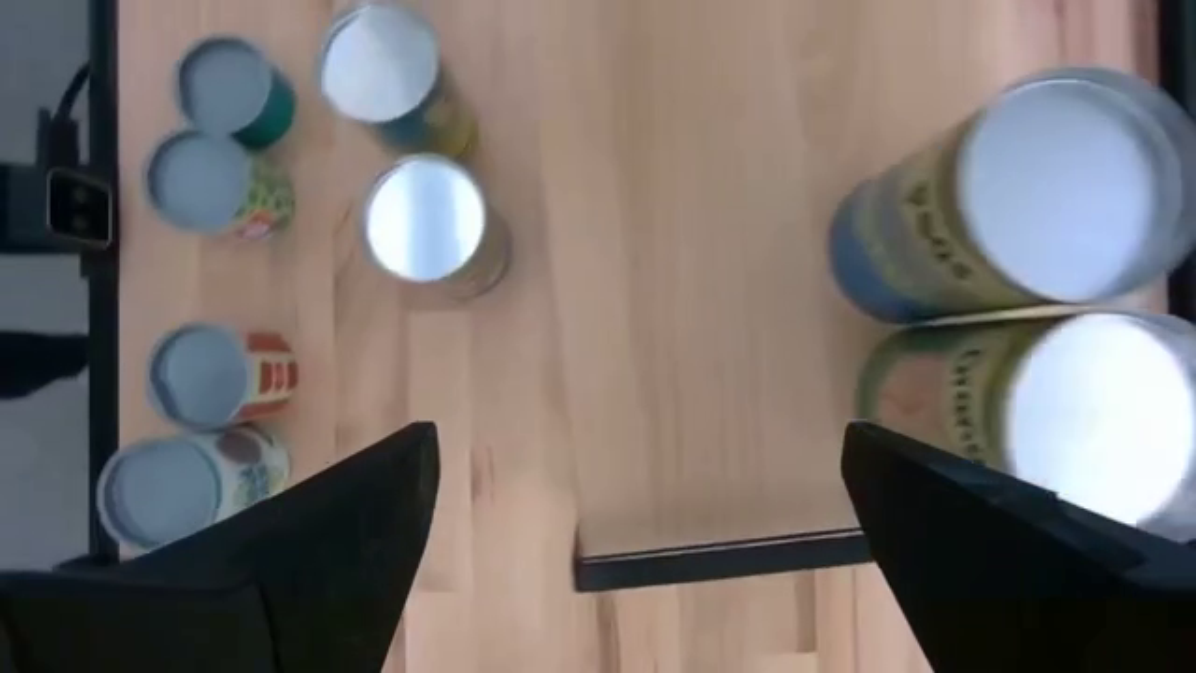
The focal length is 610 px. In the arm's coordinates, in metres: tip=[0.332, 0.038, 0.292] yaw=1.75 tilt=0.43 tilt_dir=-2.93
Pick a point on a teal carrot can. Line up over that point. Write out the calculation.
Teal carrot can: pixel (234, 94)
Going straight down, the gripper lands at: (622, 408)
Gap right in the picture ≈ -0.246 m
Gap up in the picture ≈ 0.195 m
Picture right, in the arm's axes = (cos(yaw), sin(yaw)) = (cos(1.75), sin(1.75)) = (-0.178, 0.984)
Picture up, in the arm's axes = (-sin(yaw), cos(yaw)) = (-0.984, -0.178)
Move = gap right * picture right + gap up * picture up = -0.246 * (-0.178, 0.984) + 0.195 * (-0.984, -0.178) = (-0.148, -0.277) m
New position = tip + move = (0.332, 0.038) + (-0.148, -0.277) = (0.184, -0.239) m
Length of the move = sqrt((-0.148)^2 + (-0.277)^2) = 0.314 m
Lined up to begin with (within 0.02 m)? 0.314 >= 0.02, so no
